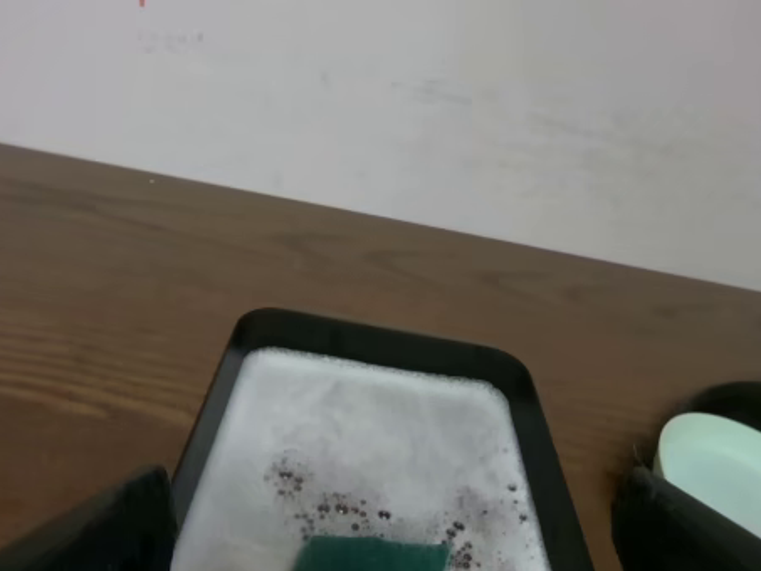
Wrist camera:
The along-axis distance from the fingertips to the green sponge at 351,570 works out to 8.4 centimeters.
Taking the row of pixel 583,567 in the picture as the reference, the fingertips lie above it.
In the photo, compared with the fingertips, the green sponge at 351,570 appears lower.
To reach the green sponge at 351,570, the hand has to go left.
